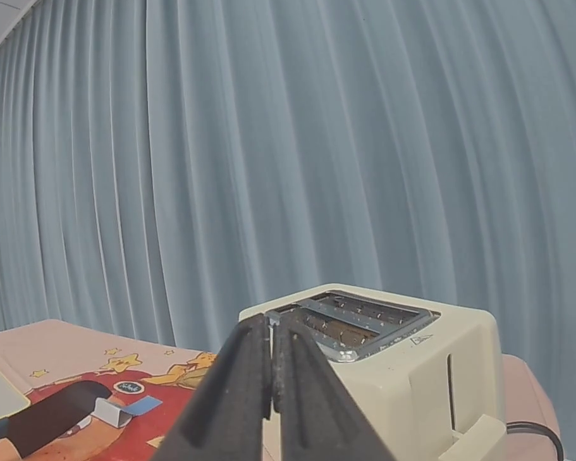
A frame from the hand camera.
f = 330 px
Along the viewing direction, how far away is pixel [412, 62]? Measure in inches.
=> 32.4
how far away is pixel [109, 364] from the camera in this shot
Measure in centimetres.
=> 59.2
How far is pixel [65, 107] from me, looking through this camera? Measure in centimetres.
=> 158.1
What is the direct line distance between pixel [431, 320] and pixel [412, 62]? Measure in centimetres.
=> 83.1
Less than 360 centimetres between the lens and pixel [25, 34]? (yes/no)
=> Yes
